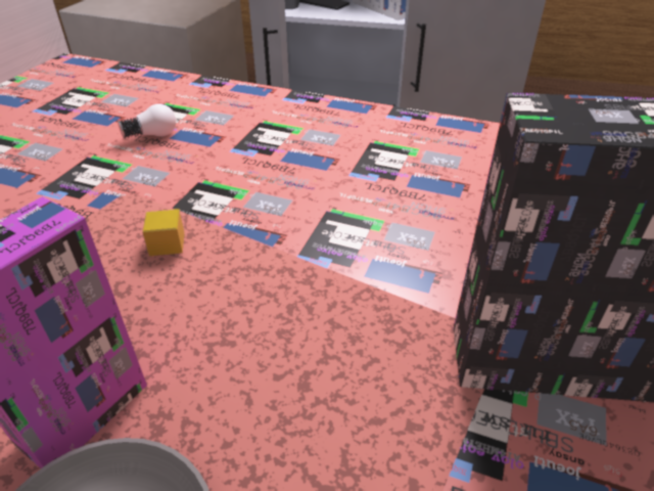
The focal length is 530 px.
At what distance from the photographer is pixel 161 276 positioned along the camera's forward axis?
20.58 inches

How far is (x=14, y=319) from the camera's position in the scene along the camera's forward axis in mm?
300

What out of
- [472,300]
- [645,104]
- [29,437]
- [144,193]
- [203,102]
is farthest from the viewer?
[203,102]

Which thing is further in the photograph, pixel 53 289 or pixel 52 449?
pixel 52 449

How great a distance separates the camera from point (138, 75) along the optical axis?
0.905m

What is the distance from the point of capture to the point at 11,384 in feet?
1.028

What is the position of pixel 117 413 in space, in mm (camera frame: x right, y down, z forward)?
(-161, 129, 405)

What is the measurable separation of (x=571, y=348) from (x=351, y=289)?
0.661 ft

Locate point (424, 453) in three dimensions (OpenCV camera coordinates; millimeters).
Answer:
(70, 150, 381)

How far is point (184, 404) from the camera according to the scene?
412 mm

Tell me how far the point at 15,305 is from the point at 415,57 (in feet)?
3.977

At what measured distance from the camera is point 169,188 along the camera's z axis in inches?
25.25

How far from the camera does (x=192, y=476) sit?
0.341m

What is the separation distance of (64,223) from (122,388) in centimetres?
15.0

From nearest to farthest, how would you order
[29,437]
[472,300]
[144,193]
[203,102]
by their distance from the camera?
[29,437]
[472,300]
[144,193]
[203,102]

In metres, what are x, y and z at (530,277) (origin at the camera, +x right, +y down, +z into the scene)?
(0.132, 0.021, 0.342)

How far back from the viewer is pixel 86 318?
34.5 centimetres

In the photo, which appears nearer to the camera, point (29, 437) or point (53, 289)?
point (53, 289)

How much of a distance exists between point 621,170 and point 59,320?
13.33 inches

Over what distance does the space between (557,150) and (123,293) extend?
0.400 metres

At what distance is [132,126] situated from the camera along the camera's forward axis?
70.5cm

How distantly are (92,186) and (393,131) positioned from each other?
40.5 cm
